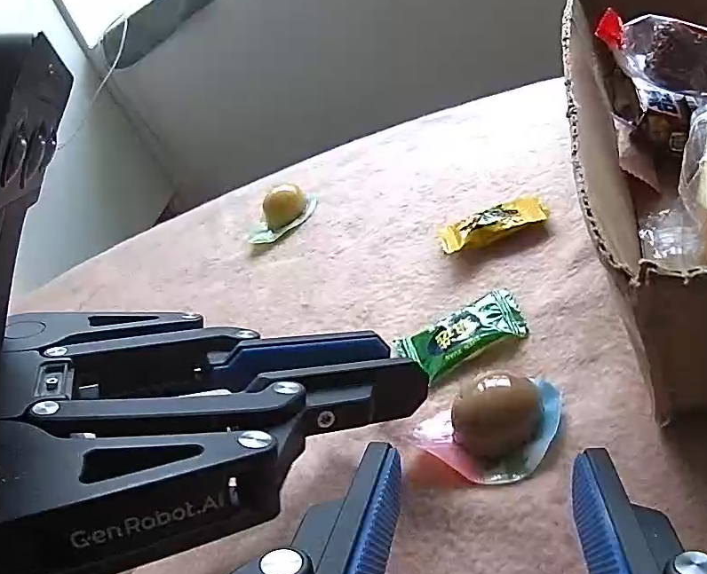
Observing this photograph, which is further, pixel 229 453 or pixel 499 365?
pixel 499 365

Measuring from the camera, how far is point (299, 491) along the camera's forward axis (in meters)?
0.179

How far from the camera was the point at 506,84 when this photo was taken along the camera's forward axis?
0.728 meters

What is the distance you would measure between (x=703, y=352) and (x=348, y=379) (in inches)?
3.64

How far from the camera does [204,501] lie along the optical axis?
0.325 ft

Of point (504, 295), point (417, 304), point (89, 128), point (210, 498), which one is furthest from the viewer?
point (89, 128)

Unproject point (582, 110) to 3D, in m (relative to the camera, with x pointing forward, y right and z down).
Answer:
(0.158, 0.070, -0.058)

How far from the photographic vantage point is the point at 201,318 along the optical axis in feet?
0.617

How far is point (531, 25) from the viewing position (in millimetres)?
660

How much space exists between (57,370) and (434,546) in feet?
0.386

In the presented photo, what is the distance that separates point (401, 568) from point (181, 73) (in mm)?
830

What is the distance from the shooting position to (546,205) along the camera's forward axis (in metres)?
0.224

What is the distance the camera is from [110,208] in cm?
81.5

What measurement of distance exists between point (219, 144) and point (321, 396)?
80.7 cm

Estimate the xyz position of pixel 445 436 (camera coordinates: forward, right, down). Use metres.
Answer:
(0.165, 0.028, 0.047)

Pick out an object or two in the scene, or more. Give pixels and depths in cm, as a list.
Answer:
- yellow candy [493,224]: 21.9 cm
- green candy [464,332]: 18.8 cm
- olive ball snack [282,206]: 32.3 cm

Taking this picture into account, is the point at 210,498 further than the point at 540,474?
No

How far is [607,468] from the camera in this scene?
9.8 cm
